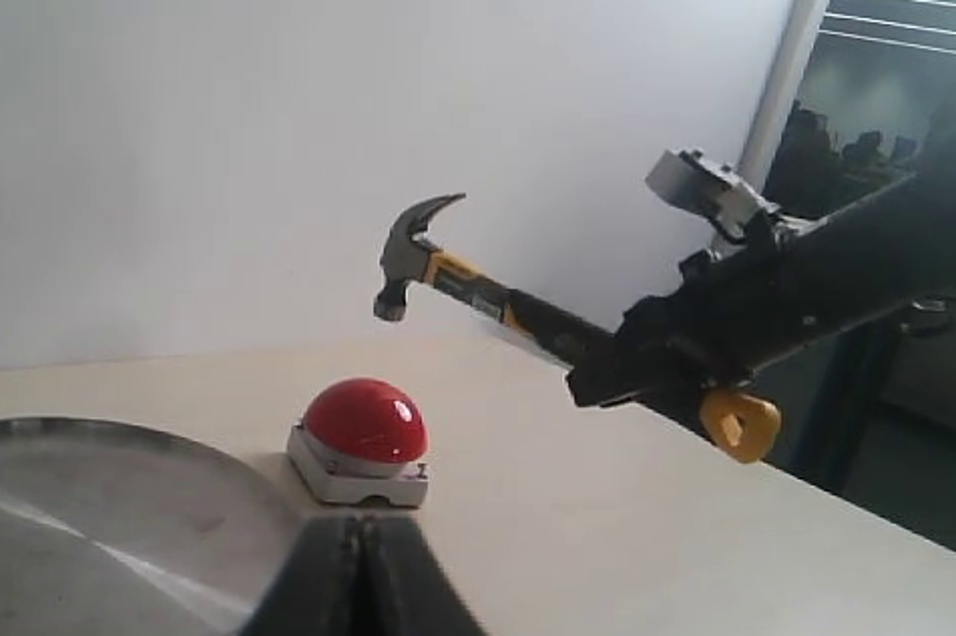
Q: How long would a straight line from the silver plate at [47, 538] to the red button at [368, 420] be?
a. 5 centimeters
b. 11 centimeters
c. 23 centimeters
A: c
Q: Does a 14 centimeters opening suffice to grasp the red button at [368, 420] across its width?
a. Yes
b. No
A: a
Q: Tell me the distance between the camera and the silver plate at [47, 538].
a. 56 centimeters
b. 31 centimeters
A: a
